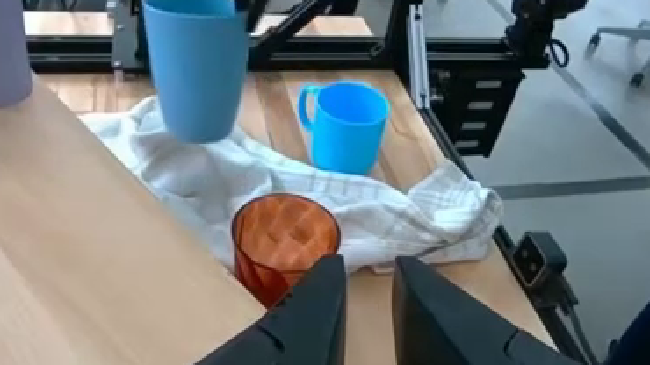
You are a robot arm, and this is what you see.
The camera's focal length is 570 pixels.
Query: Estimate the camera-relative 3D coordinates of the blue cup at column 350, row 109. Units: mm. Axes: x right, y down, z forward.
Result: (30, -92, 691)
